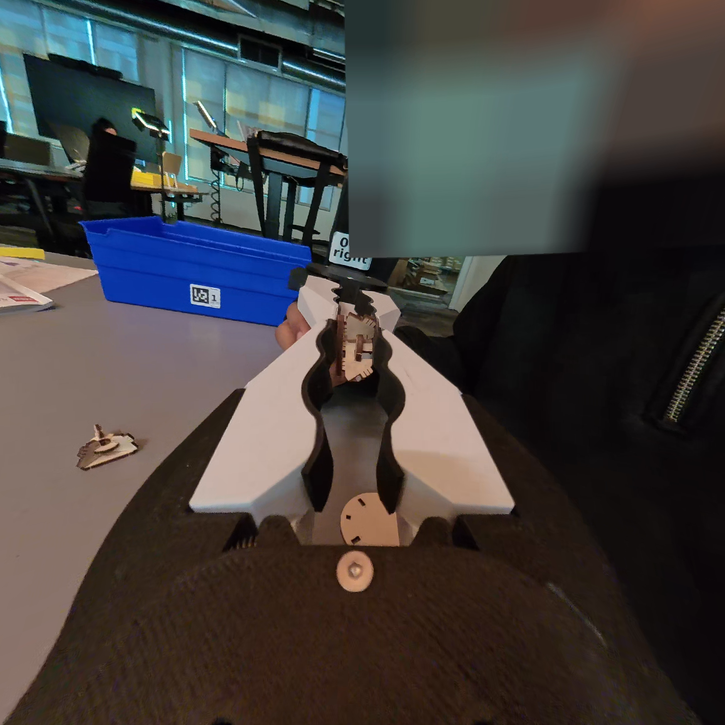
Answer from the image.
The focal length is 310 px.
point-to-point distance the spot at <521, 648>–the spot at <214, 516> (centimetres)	6
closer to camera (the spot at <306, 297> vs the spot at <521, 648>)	spot at <521, 648>
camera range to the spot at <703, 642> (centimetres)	13
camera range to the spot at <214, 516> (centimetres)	6
